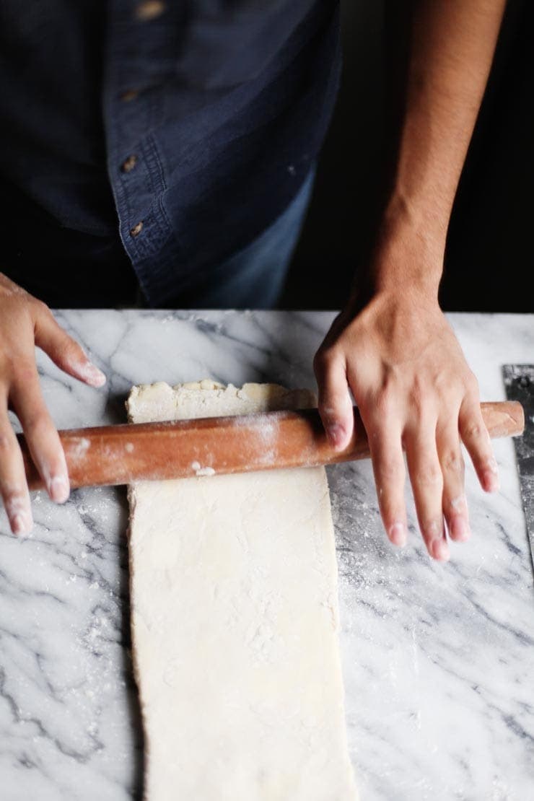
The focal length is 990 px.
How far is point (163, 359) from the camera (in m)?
0.768
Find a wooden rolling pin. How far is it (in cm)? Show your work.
Position in the image: (219, 445)
Edge pixels: (27, 461), (523, 421)
Size in pixels = sqrt((523 - 27)^2 + (461 - 421)^2) = 498 px
Real size: about 34.0 cm
Depth = focal length * real size / size in pixels = 990 * 34.0 / 498 = 67.6 cm
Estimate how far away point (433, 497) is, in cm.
66.4
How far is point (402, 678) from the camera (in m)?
0.679
